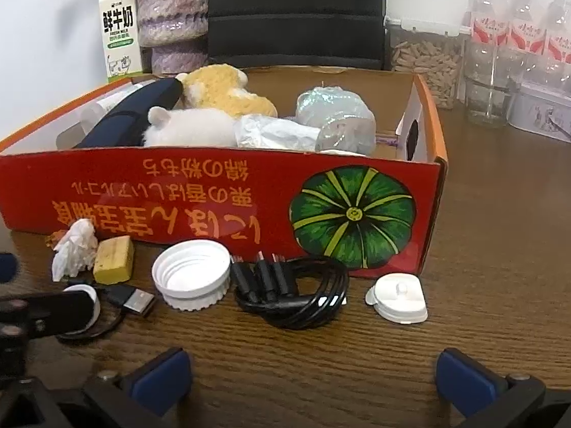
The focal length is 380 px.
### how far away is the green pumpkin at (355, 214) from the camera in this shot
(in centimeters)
~17.4 centimeters

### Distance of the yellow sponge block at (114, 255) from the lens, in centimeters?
~19.7 centimeters

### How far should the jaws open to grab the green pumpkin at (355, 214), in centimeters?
~5.6 centimeters

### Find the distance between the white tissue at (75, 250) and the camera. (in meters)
~0.185 meters

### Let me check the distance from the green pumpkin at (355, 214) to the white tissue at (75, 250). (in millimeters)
~156 millimeters

